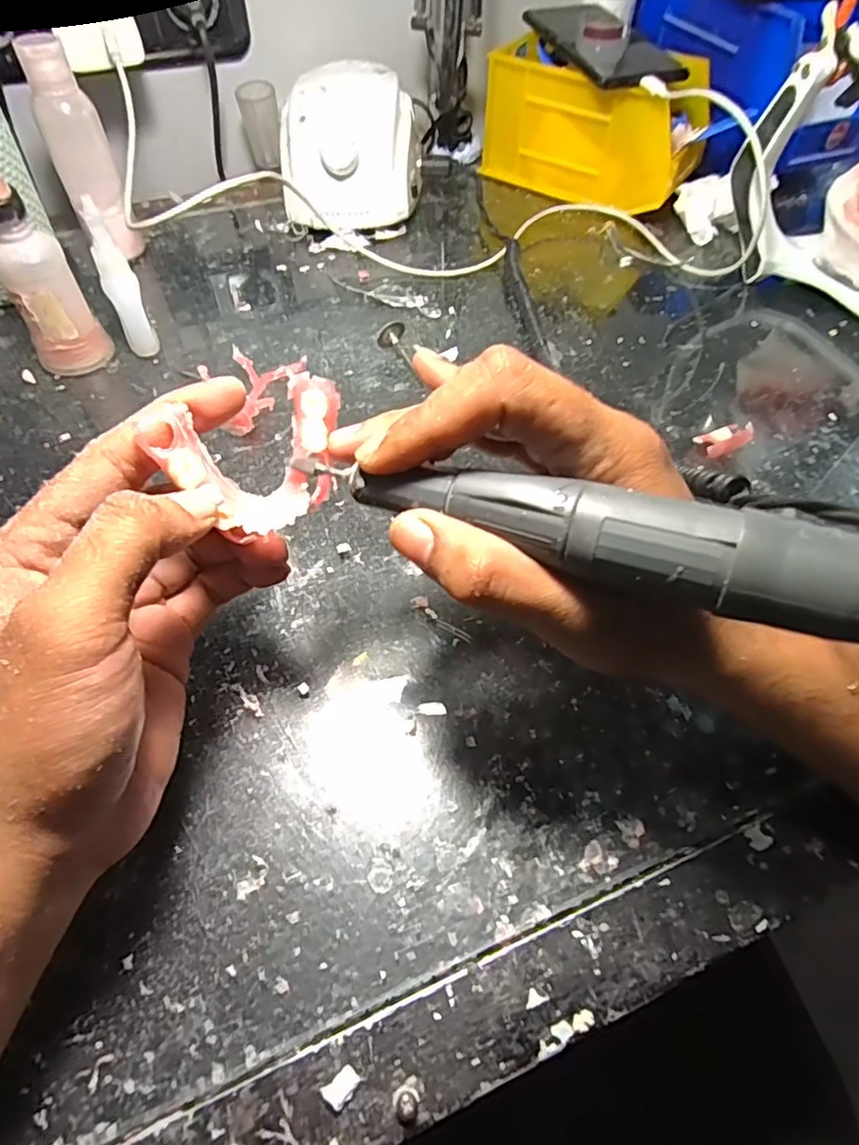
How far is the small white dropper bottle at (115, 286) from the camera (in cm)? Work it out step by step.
Endpoints: (80, 198), (155, 356)
Real size: about 10.5 cm
Size in the image = sqrt((155 - 80)^2 + (356 - 198)^2) = 175 px
Focal length: about 590 px
Depth = focal length * real size / size in the image = 590 * 10.5 / 175 = 35.4 cm
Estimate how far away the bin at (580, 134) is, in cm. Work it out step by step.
Endpoints: (486, 87), (701, 159)
Real size: about 19.1 cm
Size in the image = sqrt((701 - 486)^2 + (159 - 87)^2) = 227 px
Depth = focal length * real size / size in the image = 590 * 19.1 / 227 = 49.6 cm
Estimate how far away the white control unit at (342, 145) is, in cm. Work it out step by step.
Endpoints: (353, 59), (353, 232)
Real size: about 13.7 cm
Size in the image = 232 - 59 = 173 px
Depth = focal length * real size / size in the image = 590 * 13.7 / 173 = 46.7 cm
